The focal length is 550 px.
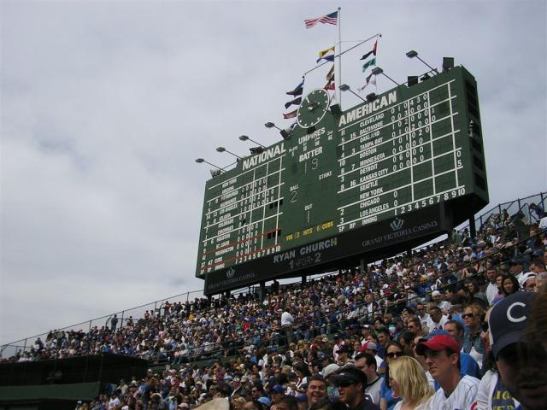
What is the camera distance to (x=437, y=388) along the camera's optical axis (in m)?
4.79

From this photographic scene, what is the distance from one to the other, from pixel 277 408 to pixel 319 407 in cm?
156

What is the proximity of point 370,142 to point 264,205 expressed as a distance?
5955 mm

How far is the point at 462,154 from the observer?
17297 mm

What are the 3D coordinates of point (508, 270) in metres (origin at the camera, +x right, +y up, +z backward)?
(3.87, -1.08, -9.12)

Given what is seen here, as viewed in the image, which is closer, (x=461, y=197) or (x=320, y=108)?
(x=461, y=197)

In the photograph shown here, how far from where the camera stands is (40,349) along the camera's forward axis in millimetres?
27875

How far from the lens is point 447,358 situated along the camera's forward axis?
3.80m

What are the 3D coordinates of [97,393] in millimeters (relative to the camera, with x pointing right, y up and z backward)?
(-7077, -7556, -22219)

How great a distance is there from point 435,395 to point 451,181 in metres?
14.2

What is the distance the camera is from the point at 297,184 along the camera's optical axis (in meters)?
23.0

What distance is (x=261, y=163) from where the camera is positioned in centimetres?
2545

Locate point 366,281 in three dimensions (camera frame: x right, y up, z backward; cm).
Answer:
(310, -255, -1850)

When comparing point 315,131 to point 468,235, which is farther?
point 315,131

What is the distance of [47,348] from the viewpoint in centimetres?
2791

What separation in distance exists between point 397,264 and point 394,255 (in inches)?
65.1

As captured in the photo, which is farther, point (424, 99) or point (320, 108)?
point (320, 108)

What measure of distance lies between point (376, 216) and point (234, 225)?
8186 millimetres

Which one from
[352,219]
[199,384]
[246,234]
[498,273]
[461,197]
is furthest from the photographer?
[246,234]

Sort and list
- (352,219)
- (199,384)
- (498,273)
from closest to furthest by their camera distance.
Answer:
1. (498,273)
2. (199,384)
3. (352,219)

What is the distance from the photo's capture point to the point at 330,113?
22.8 metres

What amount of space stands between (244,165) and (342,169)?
6598mm

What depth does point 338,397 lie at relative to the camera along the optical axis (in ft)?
15.2
